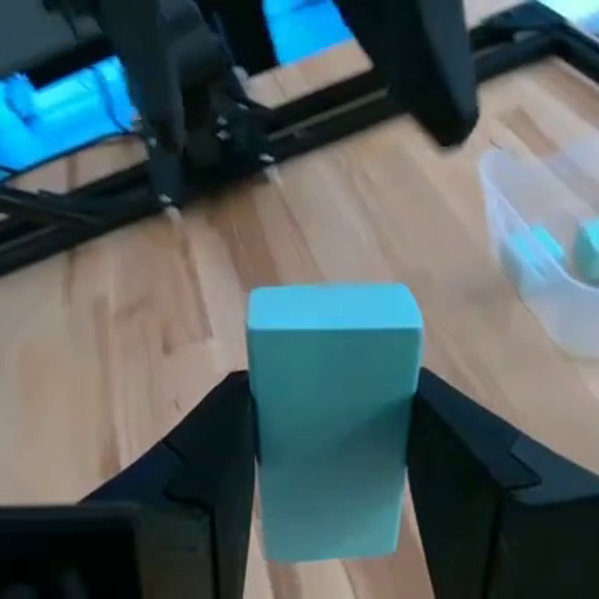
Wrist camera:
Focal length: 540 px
Find the true width of the small solid teal block at x=531, y=248. Roughly is fine. Approx. 41 millimetres.
depth from camera for the small solid teal block at x=531, y=248
Roughly is fine. Approx. 326 millimetres.
